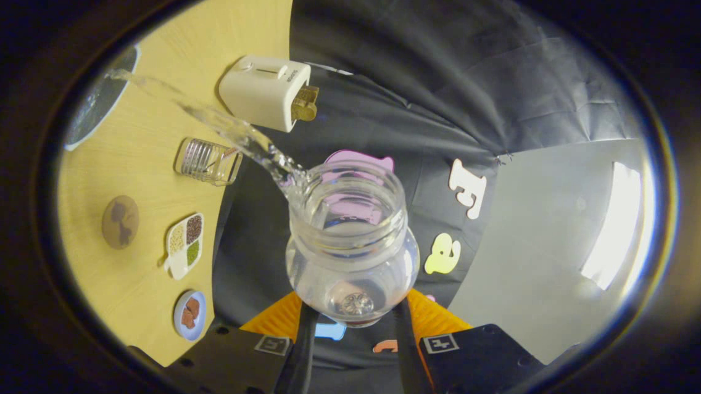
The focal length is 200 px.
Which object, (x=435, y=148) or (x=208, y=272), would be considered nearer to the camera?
(x=208, y=272)

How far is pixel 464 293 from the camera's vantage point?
0.938 m

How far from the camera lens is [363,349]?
766 millimetres

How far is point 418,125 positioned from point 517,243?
106.0 cm

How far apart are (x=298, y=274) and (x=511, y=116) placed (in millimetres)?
1144

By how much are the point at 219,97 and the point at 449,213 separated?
102.4 cm

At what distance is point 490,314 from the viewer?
920mm

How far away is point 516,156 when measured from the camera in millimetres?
980

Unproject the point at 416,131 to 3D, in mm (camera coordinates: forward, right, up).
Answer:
(866, 302, 355)

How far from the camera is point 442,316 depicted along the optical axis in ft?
0.274

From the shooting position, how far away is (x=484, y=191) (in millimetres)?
986

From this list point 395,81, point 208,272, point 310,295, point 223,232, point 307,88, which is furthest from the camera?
point 395,81

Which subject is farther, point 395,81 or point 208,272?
point 395,81

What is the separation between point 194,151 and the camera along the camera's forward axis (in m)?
0.267

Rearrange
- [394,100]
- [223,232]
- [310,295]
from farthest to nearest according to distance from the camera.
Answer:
[394,100] → [223,232] → [310,295]

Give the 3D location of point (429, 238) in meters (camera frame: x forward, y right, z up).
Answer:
(0.867, 0.363, -0.216)

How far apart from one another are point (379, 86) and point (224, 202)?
0.878 metres

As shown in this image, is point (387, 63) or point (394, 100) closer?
point (387, 63)

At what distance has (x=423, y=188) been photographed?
0.867 meters

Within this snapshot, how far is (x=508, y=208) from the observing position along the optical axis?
0.979 m

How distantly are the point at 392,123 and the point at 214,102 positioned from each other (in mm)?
729

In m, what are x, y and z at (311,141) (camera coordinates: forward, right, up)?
(0.751, -0.153, 0.248)

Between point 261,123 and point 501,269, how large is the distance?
1.489 meters
